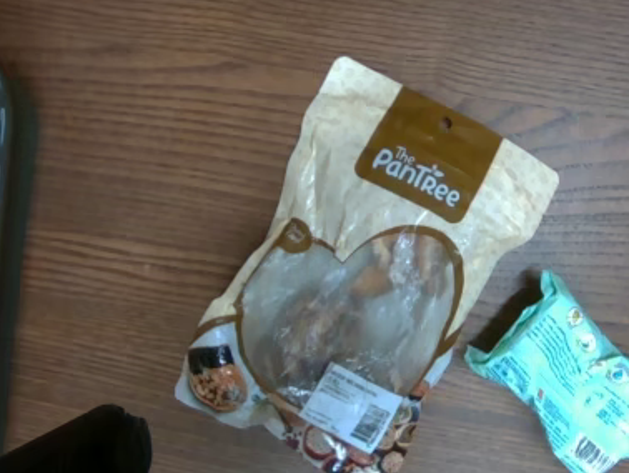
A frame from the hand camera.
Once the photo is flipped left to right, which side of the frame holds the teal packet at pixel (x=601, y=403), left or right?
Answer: left
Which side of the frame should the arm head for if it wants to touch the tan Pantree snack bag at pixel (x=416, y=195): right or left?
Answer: right
